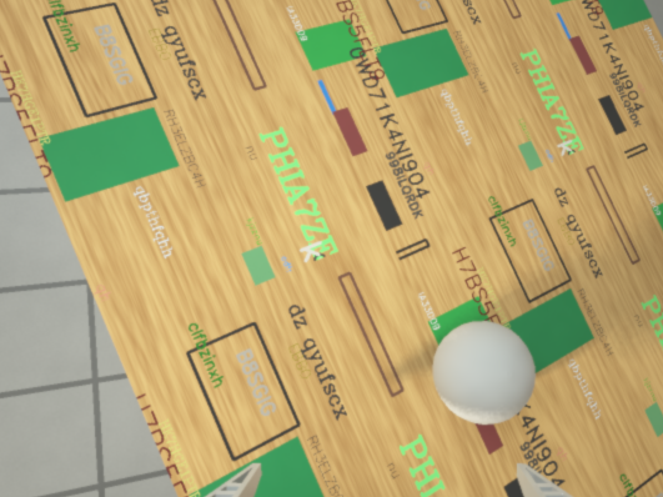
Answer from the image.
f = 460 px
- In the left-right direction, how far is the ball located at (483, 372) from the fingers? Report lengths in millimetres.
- 40 mm to the right
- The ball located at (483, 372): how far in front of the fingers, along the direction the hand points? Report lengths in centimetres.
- 2.6 cm
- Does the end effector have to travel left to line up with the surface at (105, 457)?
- yep
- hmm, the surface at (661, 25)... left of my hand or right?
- right
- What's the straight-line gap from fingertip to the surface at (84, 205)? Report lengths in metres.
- 0.170 m
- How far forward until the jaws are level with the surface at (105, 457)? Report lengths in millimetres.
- 16 mm
